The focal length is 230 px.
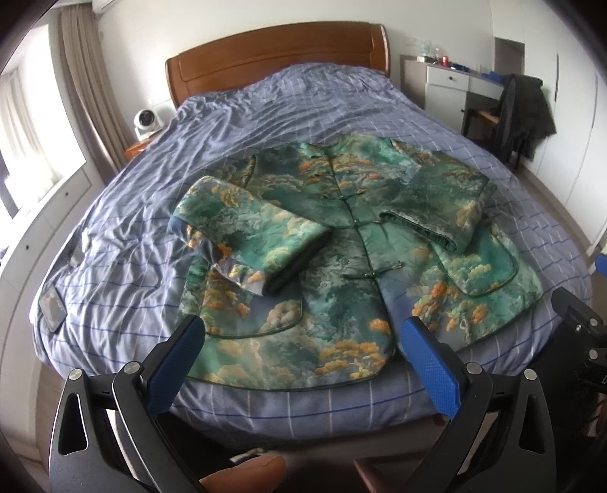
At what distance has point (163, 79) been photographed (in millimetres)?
1422

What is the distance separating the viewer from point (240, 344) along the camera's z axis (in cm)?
27.2

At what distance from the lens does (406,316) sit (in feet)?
0.881

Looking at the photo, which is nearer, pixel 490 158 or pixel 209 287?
pixel 209 287

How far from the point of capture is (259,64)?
1.398m

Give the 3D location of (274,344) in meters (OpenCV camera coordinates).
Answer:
(-0.034, 0.112, 0.271)

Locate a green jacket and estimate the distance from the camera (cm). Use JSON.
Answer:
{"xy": [341, 242], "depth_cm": 35.0}

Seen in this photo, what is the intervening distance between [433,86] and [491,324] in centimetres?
189.2

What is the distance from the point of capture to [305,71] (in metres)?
1.256

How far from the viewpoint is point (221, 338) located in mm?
278

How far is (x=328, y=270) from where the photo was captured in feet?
1.065

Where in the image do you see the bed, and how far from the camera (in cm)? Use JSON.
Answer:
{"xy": [125, 235], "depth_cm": 47.8}

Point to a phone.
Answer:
(53, 309)

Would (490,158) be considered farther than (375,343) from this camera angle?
Yes

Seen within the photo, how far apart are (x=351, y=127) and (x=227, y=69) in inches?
56.49

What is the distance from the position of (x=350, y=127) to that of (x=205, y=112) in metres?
1.074

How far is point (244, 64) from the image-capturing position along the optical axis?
4.535 feet

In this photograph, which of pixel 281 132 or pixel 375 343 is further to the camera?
pixel 281 132

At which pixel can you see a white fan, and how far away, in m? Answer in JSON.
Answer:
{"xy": [146, 121], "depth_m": 1.562}

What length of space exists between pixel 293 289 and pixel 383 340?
0.451 feet

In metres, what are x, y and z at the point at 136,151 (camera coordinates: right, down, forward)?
(-1.424, -0.862, 1.515)
